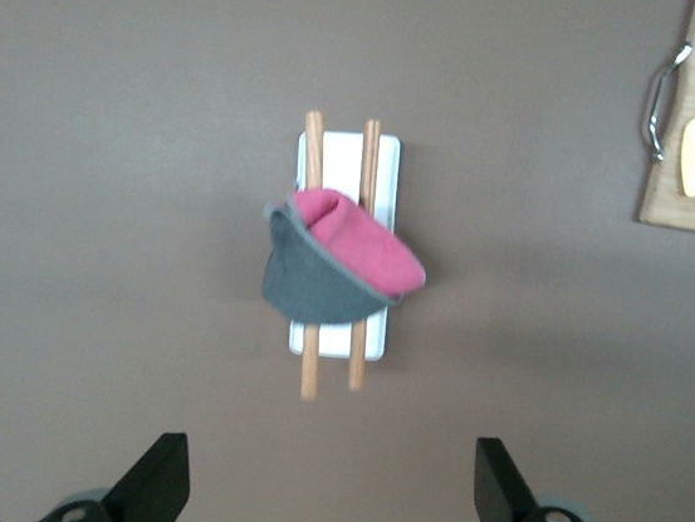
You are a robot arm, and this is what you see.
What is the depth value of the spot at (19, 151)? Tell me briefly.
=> The camera is 547mm from the spot at (19, 151).
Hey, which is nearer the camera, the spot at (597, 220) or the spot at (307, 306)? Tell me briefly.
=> Looks like the spot at (307, 306).
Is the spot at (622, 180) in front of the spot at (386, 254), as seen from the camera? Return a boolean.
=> False
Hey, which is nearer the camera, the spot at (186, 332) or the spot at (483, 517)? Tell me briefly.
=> The spot at (483, 517) is the nearer one.
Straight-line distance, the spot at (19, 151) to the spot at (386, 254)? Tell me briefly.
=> roughly 429mm
